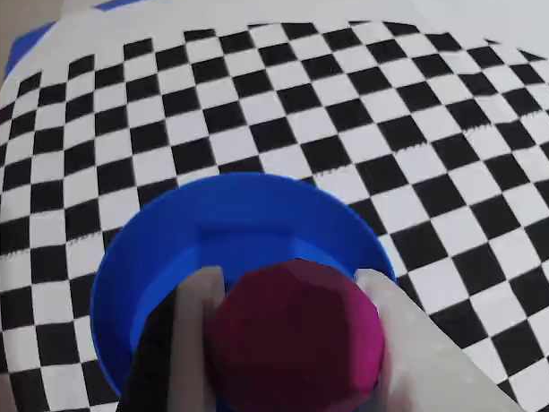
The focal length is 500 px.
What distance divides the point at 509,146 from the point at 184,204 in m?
0.165

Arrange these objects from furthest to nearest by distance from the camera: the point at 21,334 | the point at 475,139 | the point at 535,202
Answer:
the point at 475,139 > the point at 535,202 > the point at 21,334

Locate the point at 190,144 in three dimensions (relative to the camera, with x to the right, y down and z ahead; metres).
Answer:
(-0.043, -0.031, 0.246)

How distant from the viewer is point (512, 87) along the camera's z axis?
256 millimetres

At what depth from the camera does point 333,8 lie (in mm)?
306

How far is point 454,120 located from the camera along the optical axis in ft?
0.796

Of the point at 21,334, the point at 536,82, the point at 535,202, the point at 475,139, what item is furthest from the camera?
the point at 536,82

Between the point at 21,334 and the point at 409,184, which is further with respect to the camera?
the point at 409,184

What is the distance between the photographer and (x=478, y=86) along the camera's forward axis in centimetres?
25.6

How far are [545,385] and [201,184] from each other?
0.535 feet

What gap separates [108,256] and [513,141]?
20.4 cm

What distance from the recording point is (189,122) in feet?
0.835

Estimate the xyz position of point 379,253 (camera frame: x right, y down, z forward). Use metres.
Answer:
(0.034, 0.016, 0.160)

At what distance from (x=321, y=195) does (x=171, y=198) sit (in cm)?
5.6

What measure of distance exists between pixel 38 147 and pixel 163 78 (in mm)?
87

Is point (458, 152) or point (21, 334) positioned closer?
point (21, 334)

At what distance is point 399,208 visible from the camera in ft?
0.709

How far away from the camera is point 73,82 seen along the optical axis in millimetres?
284

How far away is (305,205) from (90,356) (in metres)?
0.111

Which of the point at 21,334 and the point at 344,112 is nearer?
the point at 21,334

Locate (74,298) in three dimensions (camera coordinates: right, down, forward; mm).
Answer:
(-91, 42, 199)

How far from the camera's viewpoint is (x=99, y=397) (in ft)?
0.570

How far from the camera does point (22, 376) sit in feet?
0.579
